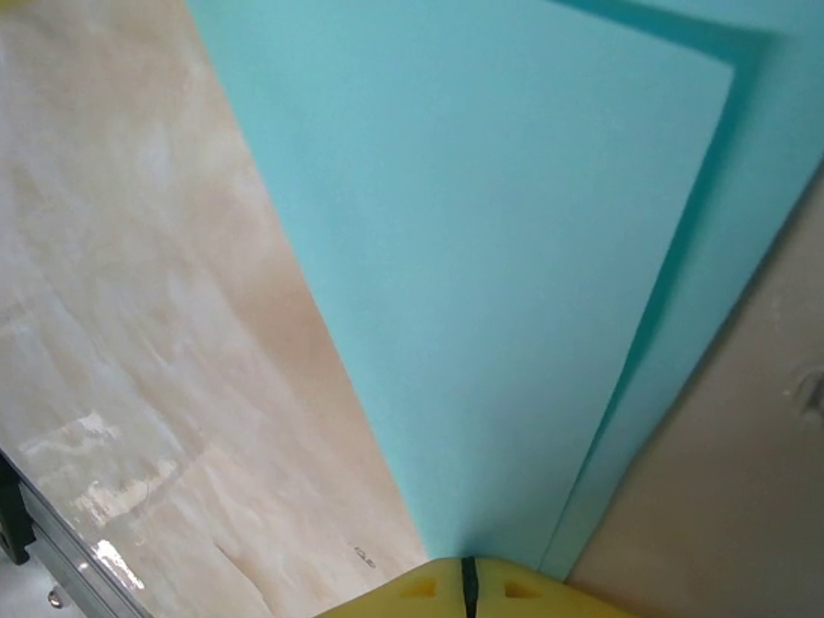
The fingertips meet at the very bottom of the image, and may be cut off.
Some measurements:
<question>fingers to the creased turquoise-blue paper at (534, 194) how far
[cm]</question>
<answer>6.2cm.</answer>
